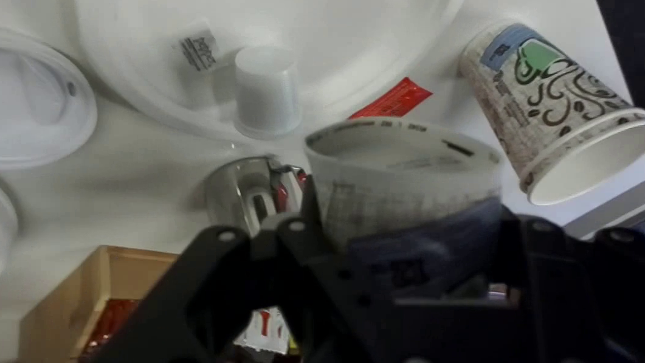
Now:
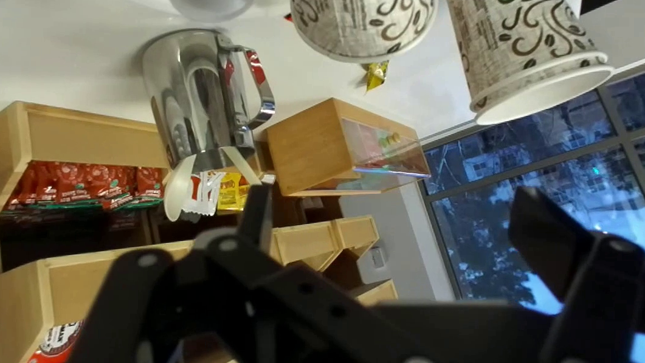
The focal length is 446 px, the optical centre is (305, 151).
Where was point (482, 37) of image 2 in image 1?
[512, 118]
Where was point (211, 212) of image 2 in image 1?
[282, 350]
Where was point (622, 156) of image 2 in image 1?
out of view
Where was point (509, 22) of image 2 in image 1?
[534, 99]
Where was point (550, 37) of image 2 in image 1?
[578, 103]
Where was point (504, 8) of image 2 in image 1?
[526, 88]
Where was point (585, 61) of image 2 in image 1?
[623, 119]
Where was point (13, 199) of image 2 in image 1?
[91, 341]
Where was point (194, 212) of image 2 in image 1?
[265, 350]
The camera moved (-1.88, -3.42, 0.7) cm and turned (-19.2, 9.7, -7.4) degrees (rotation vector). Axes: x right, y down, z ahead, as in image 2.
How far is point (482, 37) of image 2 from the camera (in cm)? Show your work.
In image 1: (512, 118)
Lens distortion: small
Without the rotation = (512, 118) rotated by (19.2, -9.7, 7.4) degrees = (449, -11)
Disparity in y = -11 - 37 = -48 px
Pixels from centre = -11 - 151 = -162 px
Depth = (focal length · move down - pixels from centre · move ahead) / disparity = (446 · (-3.42) - (-162) · 0.7) / (-48) = (-1525.32 - (-113.4)) / (-48) = -1411.92 / (-48) = 29.4 cm
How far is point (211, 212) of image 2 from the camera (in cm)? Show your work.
In image 1: (282, 350)
Lens distortion: small
Without the rotation = (282, 350) rotated by (19.2, -9.7, 7.4) degrees = (195, 183)
Disparity in y = 183 - 212 = -29 px
Pixels from centre = 183 - 151 = 32 px
Depth = (focal length · move down - pixels from centre · move ahead) / disparity = (446 · (-3.42) - 32 · 0.7) / (-29) = (-1525.32 - 22.4) / (-29) = -1547.72 / (-29) = 53.4 cm
